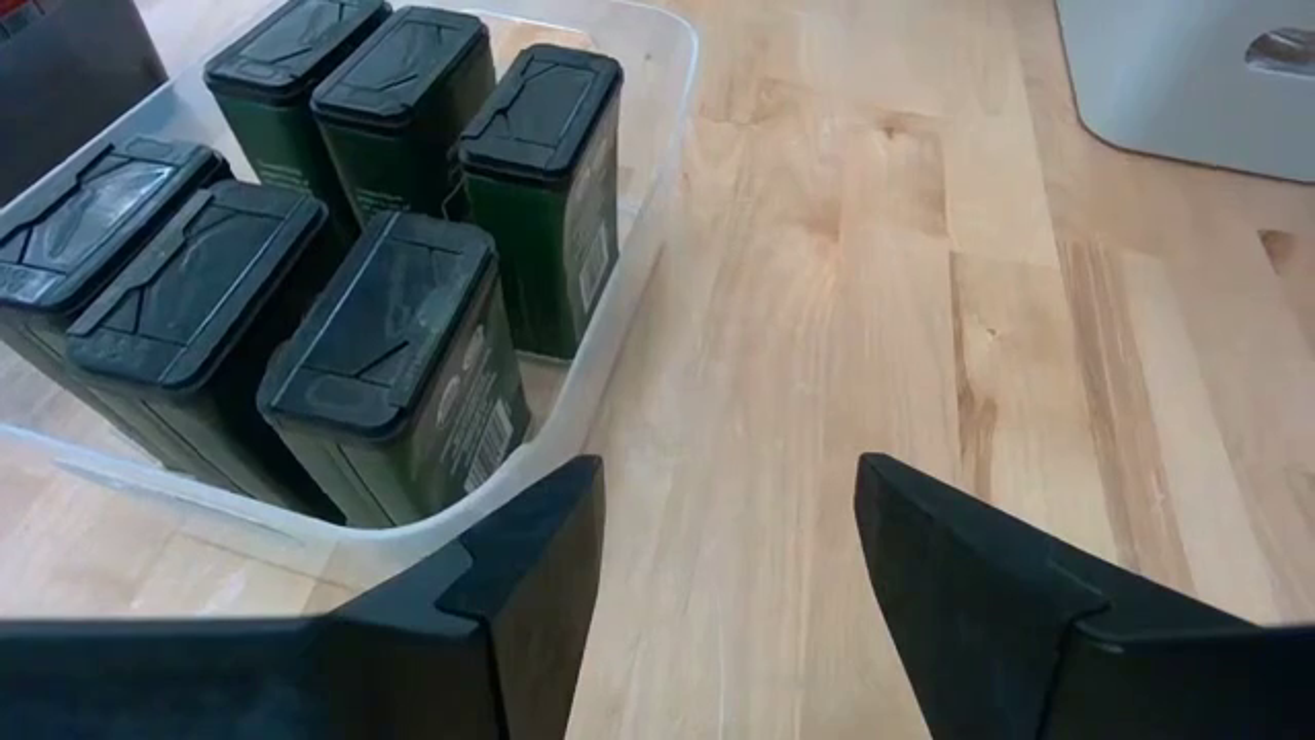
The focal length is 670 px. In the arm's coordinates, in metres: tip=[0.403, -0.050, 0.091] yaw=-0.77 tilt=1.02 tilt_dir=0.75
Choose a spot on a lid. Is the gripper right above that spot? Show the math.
Lid: pixel (153, 338)
Where the gripper would land: (672, 655)
Offset right in the image: about -0.111 m
Offset up in the image: about 0.033 m
Image right, in the arm's axes = (cos(yaw), sin(yaw)) = (cos(-0.77), sin(-0.77)) = (0.718, -0.696)
Image up, in the arm's axes = (-sin(yaw), cos(yaw)) = (0.696, 0.718)
Move = offset right * image right + offset up * image up = -0.111 * (0.718, -0.696) + 0.033 * (0.696, 0.718) = (-0.057, 0.101) m
New position = tip + move = (0.403, -0.050) + (-0.057, 0.101) = (0.346, 0.051) m
Length of the move = sqrt((-0.057)^2 + 0.101^2) = 0.116 m
Lined up (within 0.02 m)? 0.116 >= 0.02, so no
